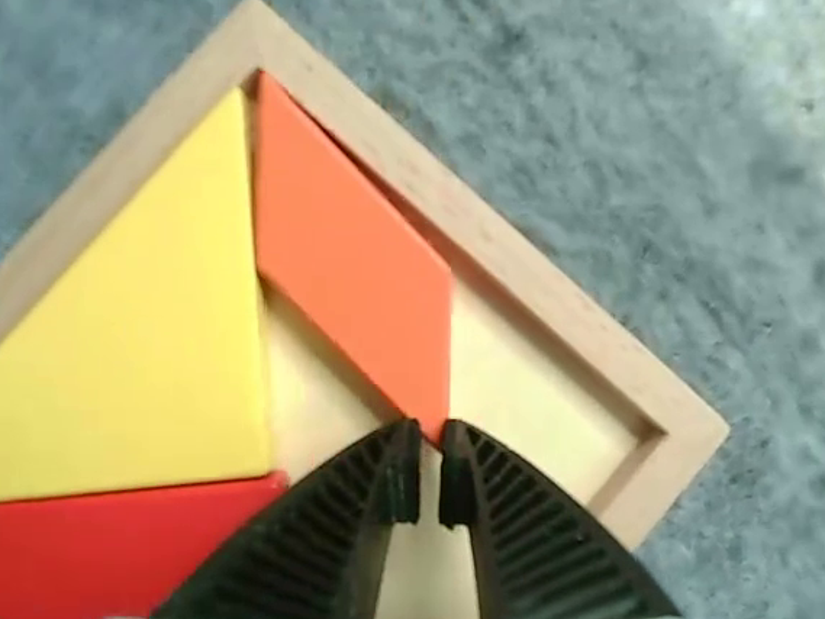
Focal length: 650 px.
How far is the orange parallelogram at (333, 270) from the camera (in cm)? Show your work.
Real size ≈ 2.5 cm
Opposite edges: (298, 306), (395, 209)
Size in the image = √((395 − 298)² + (306 − 209)²) = 137 px
Distance = focal length × real size ÷ size in the image = 650 × 2.5 ÷ 137 = 11.9 cm
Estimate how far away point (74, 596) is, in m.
0.11
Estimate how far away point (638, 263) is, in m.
0.13
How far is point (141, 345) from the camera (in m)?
0.11
